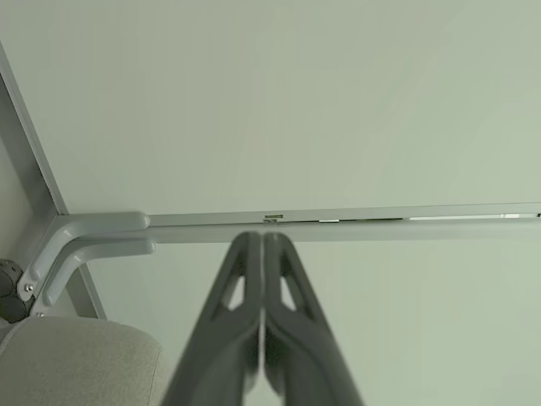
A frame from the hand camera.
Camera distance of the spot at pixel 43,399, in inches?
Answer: 23.1 in
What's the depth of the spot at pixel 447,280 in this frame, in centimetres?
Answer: 103.4 cm
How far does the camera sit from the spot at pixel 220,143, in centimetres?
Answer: 84.7 cm
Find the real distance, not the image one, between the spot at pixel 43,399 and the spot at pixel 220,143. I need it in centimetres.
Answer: 47.6 cm
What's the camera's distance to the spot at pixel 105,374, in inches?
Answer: 24.9 in
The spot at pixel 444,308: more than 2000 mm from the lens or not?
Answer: no
